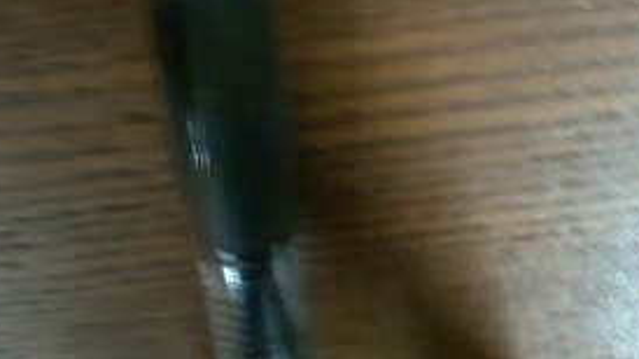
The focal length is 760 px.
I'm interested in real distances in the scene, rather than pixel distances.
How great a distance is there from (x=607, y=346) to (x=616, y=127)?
0.095 ft

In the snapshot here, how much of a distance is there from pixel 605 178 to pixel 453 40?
2.4cm

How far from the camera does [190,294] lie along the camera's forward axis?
90mm

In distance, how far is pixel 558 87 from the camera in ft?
0.26

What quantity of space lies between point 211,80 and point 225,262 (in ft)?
0.07

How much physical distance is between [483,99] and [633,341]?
3.8cm

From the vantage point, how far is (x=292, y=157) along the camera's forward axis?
8.2 centimetres

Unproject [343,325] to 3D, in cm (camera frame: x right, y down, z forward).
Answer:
(0.3, 1.7, 9.1)

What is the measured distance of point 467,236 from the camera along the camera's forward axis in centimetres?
8.6

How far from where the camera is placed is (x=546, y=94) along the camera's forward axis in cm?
7.9

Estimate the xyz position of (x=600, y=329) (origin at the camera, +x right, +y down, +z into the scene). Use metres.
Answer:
(0.035, 0.018, 0.091)

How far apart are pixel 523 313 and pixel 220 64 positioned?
1.83 inches

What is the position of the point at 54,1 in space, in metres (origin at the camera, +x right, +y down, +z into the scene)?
(-0.026, -0.018, 0.076)

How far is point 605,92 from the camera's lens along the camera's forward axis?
7.9 cm

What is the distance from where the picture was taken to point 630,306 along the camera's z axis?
9.0cm

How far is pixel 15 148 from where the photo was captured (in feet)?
0.27

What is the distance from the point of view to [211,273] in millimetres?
86
